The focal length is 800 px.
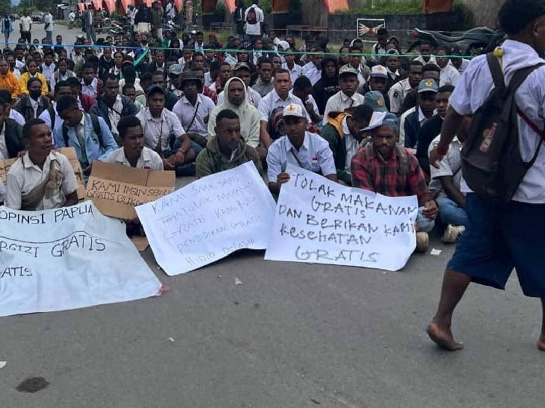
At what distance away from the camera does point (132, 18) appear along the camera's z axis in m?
39.1

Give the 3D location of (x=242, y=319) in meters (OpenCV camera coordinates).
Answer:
(-0.18, 0.70, 4.83)

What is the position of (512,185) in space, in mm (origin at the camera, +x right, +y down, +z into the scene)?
(1145, -89, 3827)

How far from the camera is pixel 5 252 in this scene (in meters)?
5.55

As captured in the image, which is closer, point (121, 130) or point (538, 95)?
point (538, 95)

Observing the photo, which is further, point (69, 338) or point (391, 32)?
point (391, 32)

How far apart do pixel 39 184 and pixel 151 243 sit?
111 centimetres

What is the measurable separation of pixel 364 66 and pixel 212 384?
32.5 feet

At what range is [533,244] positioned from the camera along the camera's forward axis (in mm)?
3895

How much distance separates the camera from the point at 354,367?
411 cm

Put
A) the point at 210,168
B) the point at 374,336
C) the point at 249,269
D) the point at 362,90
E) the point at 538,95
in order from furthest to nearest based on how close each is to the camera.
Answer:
the point at 362,90
the point at 210,168
the point at 249,269
the point at 374,336
the point at 538,95

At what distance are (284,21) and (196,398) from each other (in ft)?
108

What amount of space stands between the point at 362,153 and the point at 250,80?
237 inches

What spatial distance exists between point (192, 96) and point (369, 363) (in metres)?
6.65

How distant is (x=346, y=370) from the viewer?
4.09 m

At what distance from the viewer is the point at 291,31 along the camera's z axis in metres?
33.8

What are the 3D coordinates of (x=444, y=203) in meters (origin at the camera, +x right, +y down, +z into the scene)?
(1.40, -0.01, 6.54)

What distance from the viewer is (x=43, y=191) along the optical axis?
641 centimetres

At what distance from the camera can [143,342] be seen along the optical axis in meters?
4.48

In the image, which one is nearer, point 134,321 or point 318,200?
point 134,321

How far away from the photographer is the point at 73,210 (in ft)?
19.9

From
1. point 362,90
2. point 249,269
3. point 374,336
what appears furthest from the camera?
point 362,90

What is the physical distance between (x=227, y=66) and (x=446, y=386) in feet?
29.0
